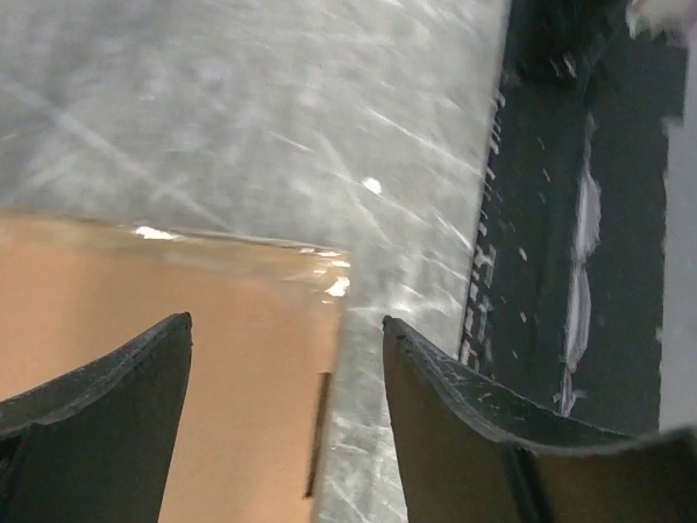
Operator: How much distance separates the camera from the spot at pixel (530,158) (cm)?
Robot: 35.3 centimetres
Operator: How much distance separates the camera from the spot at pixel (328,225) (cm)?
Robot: 34.1 centimetres
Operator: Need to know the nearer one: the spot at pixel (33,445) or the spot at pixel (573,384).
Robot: The spot at pixel (33,445)
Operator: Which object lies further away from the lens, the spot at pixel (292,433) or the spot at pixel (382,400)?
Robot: The spot at pixel (382,400)
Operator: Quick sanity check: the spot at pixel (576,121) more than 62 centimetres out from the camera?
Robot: No
